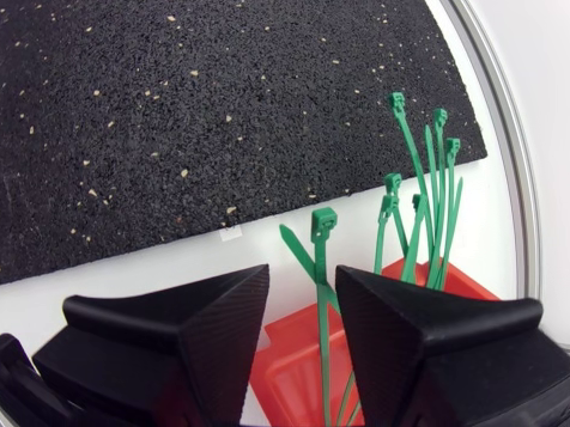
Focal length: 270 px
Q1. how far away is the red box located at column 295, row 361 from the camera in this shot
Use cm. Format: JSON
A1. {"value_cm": 12.1}

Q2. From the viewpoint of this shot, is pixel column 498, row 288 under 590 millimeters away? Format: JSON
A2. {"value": true}

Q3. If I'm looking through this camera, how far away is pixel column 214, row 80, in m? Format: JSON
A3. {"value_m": 0.170}

